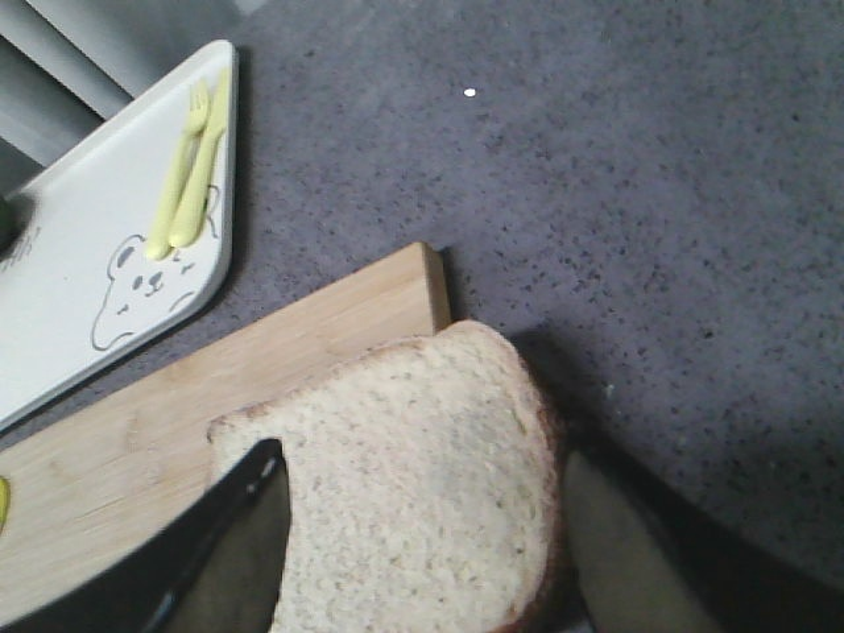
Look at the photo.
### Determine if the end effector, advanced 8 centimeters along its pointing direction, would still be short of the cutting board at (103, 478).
Yes

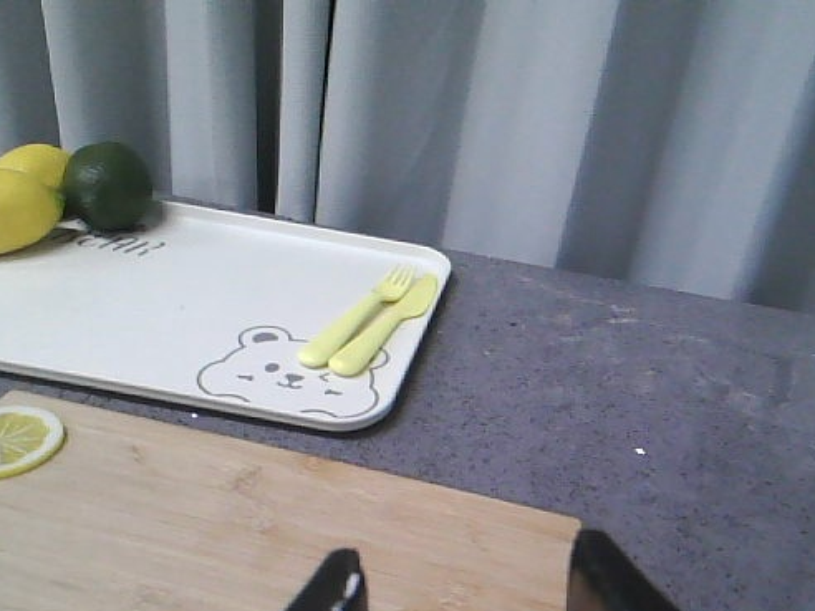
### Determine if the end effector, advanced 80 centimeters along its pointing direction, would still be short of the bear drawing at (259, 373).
No

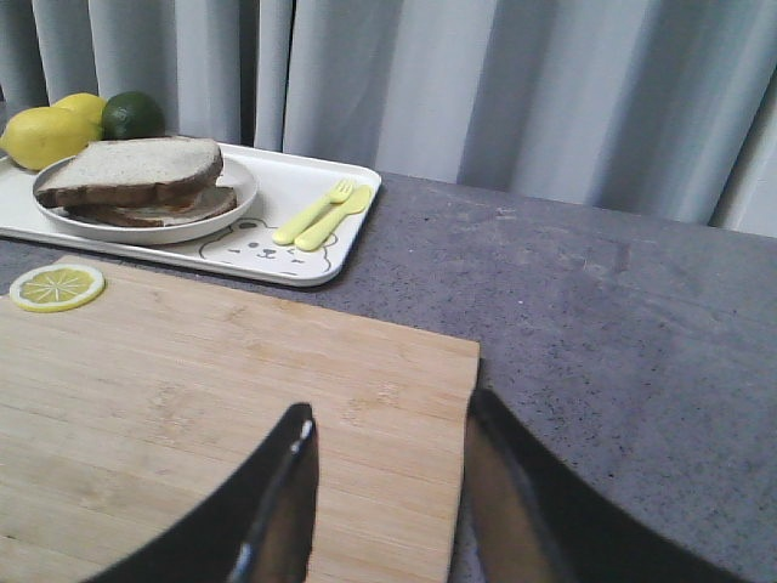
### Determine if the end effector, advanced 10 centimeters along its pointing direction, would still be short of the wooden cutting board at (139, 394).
Yes

